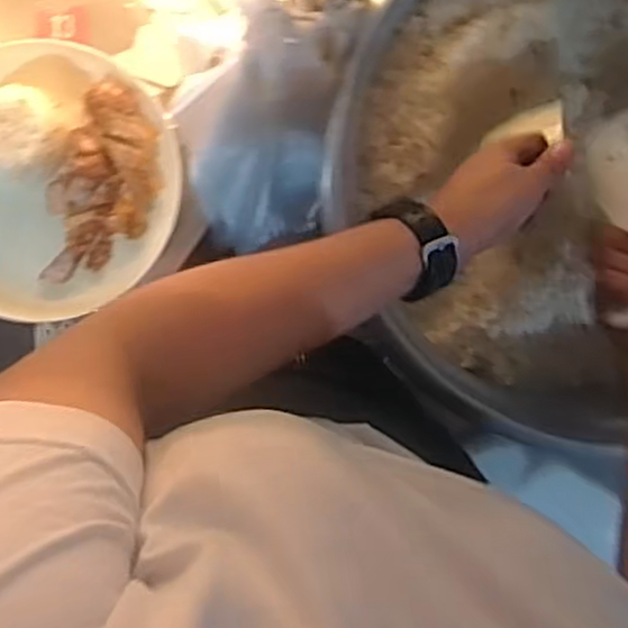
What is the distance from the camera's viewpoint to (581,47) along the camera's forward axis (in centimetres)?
66.0

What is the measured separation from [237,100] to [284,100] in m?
0.038

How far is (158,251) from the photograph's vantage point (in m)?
0.620

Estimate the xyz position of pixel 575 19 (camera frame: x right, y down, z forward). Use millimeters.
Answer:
(212, -243, 657)

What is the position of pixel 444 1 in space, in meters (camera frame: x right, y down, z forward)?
(0.098, -0.238, 0.593)

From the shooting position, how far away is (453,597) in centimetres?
31.0

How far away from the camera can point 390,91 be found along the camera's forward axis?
585mm

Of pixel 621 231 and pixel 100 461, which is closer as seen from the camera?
pixel 100 461

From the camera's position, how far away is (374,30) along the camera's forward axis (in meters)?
0.566

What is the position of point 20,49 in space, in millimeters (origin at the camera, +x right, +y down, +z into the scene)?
(-237, -214, 596)

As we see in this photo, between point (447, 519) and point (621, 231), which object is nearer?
point (447, 519)

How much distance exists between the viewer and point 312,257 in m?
0.443

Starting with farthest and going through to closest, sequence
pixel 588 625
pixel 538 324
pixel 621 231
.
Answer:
pixel 538 324, pixel 621 231, pixel 588 625

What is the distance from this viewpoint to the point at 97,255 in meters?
0.624

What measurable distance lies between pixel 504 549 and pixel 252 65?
342 mm

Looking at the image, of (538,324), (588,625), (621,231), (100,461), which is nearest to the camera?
(100,461)

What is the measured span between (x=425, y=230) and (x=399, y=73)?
0.178 metres

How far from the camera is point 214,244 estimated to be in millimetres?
681

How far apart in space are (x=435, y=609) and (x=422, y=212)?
247 millimetres

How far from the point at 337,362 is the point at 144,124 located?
0.242m

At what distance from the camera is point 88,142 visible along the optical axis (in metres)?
0.605

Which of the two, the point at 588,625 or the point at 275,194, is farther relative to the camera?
the point at 275,194
